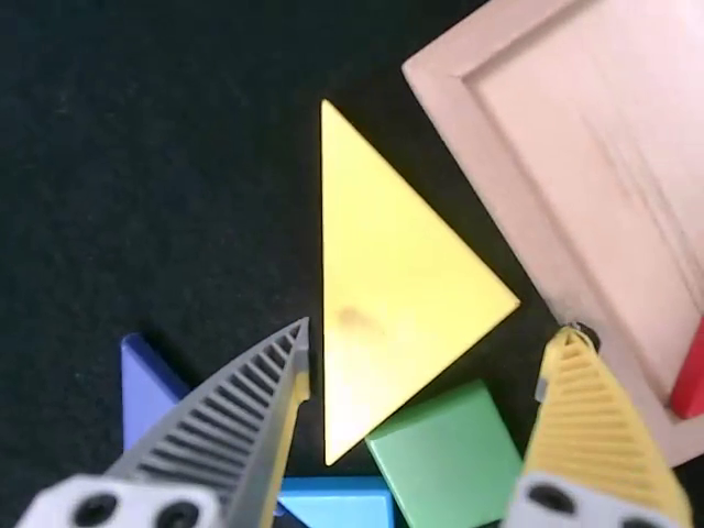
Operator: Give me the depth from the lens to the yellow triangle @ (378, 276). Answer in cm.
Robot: It's roughly 12.6 centimetres from the lens.
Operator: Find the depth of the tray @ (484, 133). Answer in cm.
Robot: 11.2 centimetres, roughly.
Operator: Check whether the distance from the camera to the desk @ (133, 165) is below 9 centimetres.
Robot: No
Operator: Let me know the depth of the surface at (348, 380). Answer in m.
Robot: 0.133 metres or so.
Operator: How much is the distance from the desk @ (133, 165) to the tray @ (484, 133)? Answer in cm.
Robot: About 9.2 centimetres apart.
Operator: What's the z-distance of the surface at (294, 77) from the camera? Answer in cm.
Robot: 12.6 centimetres.
